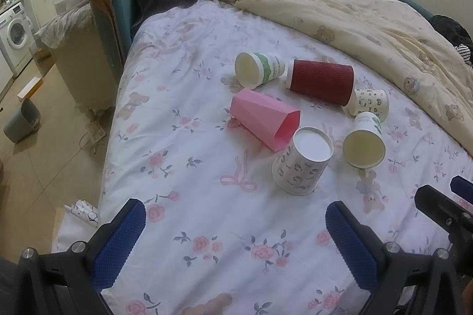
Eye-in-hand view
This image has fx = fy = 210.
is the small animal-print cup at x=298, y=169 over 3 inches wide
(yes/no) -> no
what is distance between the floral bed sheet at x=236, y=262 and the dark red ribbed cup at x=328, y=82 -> 13.0 inches
